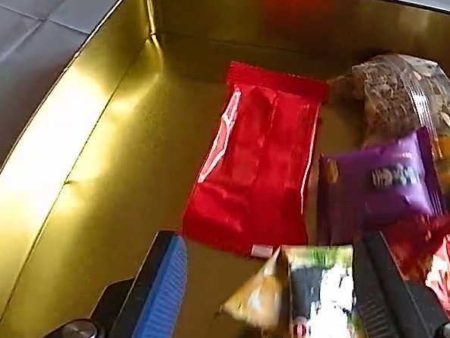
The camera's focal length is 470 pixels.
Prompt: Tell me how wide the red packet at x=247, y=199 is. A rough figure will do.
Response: 5 cm

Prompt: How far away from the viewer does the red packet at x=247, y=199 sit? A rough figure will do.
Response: 23 cm

